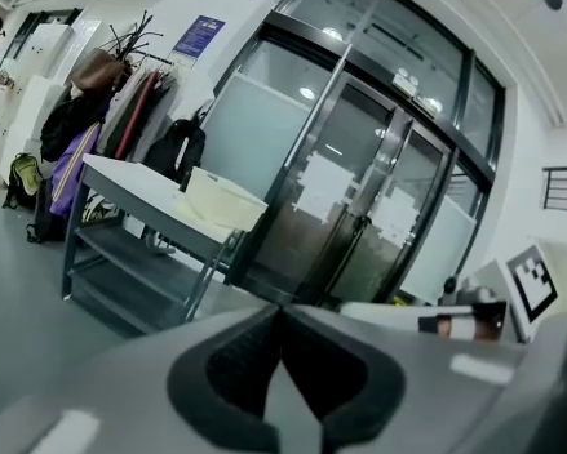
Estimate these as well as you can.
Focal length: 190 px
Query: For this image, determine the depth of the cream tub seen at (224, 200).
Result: It's 69.9 centimeters away.
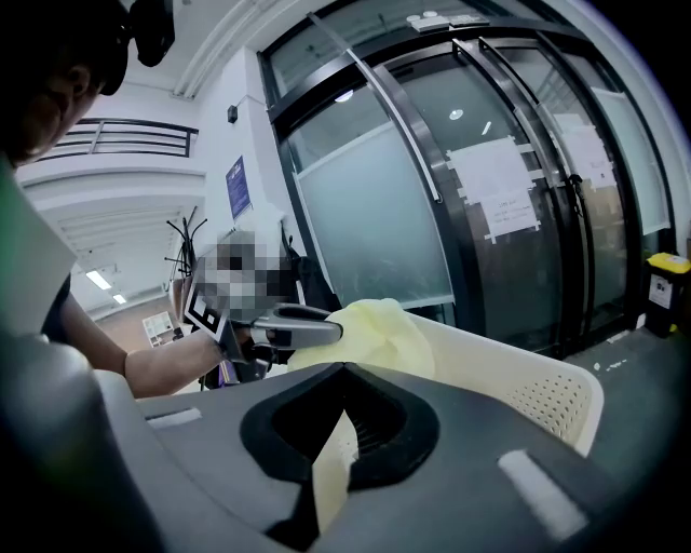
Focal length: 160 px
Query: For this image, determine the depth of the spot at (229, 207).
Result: It's 118.0 centimeters away.
